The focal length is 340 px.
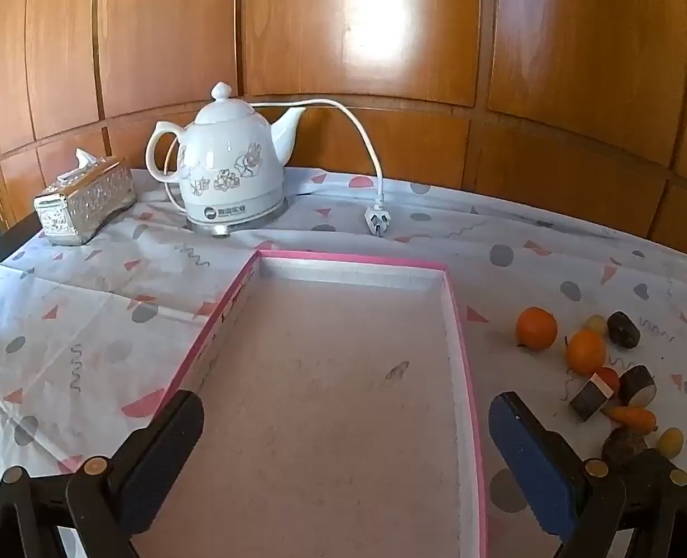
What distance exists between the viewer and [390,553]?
0.445 feet

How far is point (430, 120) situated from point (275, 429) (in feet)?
1.521

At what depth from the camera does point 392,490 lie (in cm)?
16.8

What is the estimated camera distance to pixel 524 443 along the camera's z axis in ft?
0.260

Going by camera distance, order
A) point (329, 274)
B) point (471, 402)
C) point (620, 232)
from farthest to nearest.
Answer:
point (620, 232), point (329, 274), point (471, 402)

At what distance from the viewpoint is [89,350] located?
0.251m

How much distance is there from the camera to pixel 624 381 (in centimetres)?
21.1

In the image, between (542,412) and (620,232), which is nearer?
(542,412)

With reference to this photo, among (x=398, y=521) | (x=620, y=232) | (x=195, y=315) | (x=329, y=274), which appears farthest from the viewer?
(x=620, y=232)

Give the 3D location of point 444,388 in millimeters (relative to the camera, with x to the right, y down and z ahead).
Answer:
(73, 78, 230)

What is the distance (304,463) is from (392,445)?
5.6 centimetres

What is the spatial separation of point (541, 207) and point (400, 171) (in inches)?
9.50

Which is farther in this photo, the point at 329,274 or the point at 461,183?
the point at 461,183

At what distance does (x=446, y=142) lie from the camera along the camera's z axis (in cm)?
47.9

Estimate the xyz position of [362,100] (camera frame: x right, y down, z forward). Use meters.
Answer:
(0.029, -0.276, 0.477)

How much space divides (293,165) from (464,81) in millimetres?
309

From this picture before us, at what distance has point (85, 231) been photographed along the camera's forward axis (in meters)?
0.434

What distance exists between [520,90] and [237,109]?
40.1 centimetres

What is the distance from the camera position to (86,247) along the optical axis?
42.1 cm

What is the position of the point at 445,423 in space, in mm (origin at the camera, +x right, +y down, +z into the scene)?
(67, 95, 206)

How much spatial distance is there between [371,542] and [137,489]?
0.138 meters

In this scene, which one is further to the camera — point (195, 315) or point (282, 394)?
point (195, 315)

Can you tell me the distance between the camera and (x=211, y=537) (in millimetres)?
137
